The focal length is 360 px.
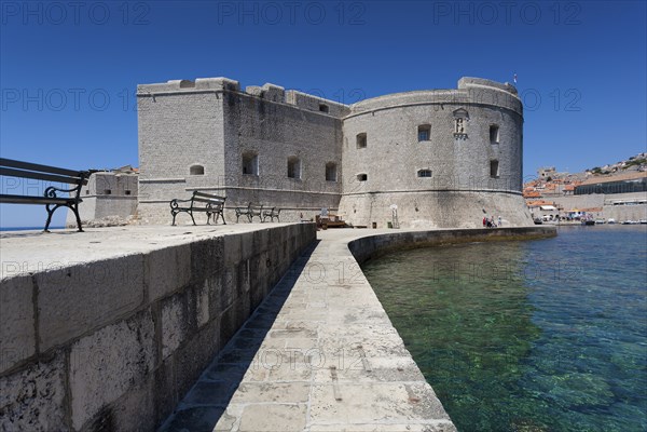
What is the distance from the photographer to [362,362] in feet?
7.27

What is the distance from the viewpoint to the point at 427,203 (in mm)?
20656

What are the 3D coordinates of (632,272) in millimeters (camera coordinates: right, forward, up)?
(8219, 9555, -1506)

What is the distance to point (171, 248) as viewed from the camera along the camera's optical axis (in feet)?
5.73

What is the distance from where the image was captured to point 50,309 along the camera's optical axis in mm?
1031

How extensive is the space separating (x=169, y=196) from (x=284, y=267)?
45.8 feet

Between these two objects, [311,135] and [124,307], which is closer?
[124,307]

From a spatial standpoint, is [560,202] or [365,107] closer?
[365,107]

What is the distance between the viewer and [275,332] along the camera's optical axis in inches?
113

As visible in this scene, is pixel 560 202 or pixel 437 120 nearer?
pixel 437 120

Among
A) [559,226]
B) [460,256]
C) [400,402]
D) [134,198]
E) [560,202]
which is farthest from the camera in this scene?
[560,202]

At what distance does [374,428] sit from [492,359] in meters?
3.05

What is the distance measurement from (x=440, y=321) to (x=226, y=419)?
4165 mm

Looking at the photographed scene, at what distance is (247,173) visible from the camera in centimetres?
1942

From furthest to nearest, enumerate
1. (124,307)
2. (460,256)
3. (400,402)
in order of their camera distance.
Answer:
(460,256), (400,402), (124,307)

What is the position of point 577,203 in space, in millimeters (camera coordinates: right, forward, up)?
(36325, 51375, 1774)

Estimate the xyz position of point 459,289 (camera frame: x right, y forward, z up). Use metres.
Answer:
(2.75, 7.24, -1.49)

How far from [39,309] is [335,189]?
870 inches

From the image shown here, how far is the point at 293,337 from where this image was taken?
2732 millimetres

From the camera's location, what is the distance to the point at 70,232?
3670mm

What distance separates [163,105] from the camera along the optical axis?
17375 mm

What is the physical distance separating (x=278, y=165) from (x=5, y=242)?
17842 millimetres

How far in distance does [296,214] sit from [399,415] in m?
19.1
